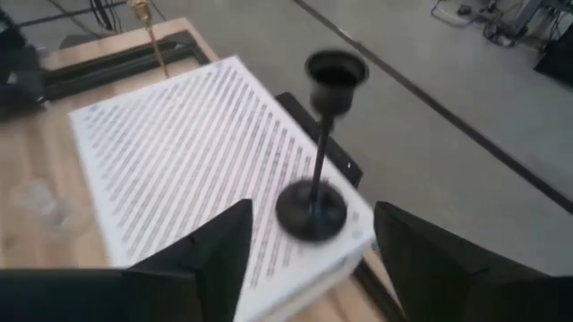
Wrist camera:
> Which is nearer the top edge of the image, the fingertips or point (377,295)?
The fingertips.
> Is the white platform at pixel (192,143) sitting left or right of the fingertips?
left
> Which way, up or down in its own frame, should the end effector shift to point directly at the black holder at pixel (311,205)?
down
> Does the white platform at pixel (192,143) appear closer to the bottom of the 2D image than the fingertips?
No.
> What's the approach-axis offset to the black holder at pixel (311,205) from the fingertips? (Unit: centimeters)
13.7
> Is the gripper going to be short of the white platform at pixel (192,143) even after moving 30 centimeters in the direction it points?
No.
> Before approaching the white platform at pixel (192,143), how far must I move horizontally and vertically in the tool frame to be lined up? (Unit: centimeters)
left by 11.8, down by 3.8
